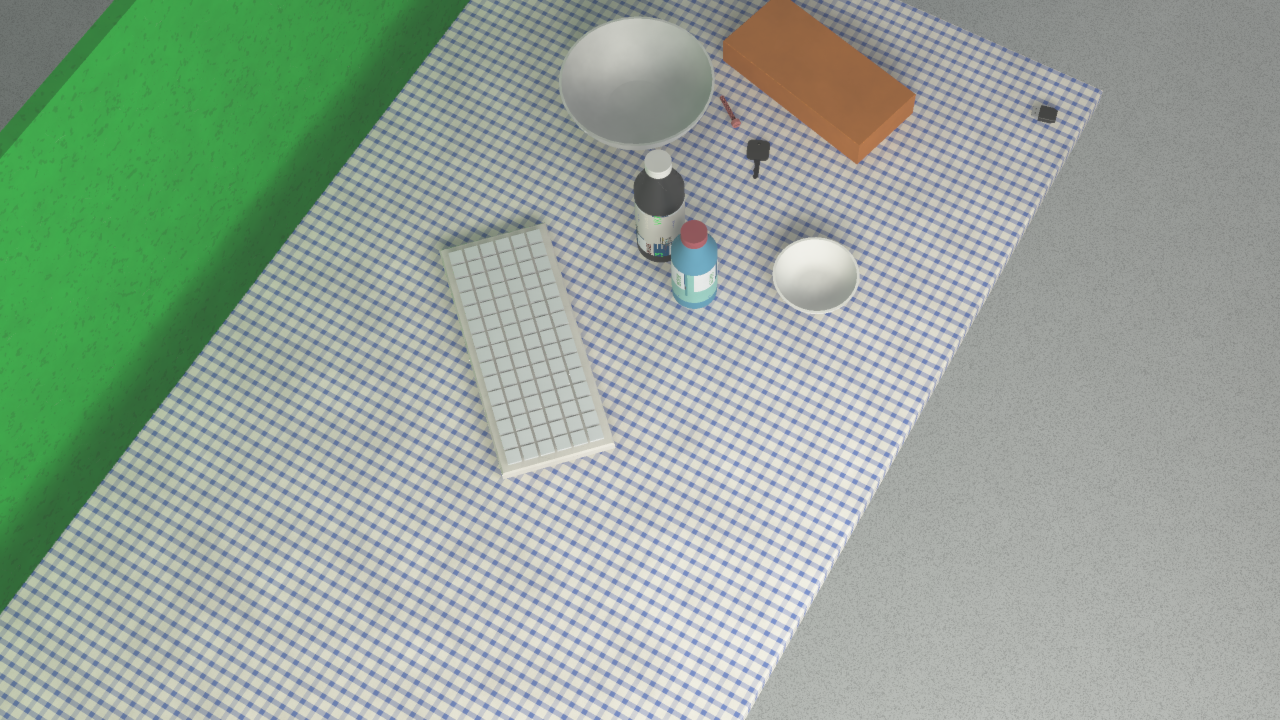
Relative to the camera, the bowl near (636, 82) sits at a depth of two hundred thirty-two centimetres.
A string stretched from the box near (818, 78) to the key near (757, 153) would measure twelve centimetres.
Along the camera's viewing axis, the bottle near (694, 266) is two hundred ten centimetres out.
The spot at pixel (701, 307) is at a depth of two hundred eighteen centimetres.
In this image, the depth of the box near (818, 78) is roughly two hundred twenty-seven centimetres.
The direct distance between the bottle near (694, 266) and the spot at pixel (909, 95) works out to thirty-seven centimetres.
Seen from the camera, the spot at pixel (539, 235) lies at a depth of two hundred twenty-one centimetres.
